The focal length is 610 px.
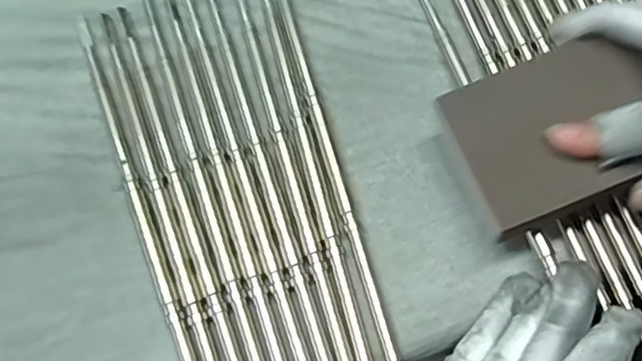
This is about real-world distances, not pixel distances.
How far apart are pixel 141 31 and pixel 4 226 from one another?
122mm

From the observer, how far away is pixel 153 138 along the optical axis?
324 millimetres

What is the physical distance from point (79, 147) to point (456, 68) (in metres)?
0.20

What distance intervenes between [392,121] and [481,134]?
0.07 meters

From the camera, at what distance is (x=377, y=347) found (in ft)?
0.90

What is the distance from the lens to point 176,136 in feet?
1.06

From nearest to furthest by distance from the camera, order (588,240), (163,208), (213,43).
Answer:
1. (588,240)
2. (163,208)
3. (213,43)

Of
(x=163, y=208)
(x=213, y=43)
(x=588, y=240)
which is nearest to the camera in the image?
(x=588, y=240)

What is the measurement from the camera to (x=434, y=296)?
11.17 inches

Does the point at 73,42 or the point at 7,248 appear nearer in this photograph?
the point at 7,248

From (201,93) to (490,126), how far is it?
0.15 metres

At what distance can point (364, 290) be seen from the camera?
28.4 centimetres

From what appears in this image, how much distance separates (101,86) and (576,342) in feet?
0.88

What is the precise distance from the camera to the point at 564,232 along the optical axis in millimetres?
279

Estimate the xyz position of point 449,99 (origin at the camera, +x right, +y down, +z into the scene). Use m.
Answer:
(0.059, -0.037, 0.270)

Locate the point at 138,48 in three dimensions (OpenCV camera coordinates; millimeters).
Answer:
(-97, -72, 344)

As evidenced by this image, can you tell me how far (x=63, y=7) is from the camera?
14.11 inches

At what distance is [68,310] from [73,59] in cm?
13.4

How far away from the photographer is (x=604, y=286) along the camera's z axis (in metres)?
0.27

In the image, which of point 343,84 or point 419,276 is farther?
point 343,84

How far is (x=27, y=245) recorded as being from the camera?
31.5cm

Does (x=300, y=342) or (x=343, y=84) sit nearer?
(x=300, y=342)

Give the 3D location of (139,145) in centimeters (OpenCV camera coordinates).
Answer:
(-9.1, -1.8, 32.4)
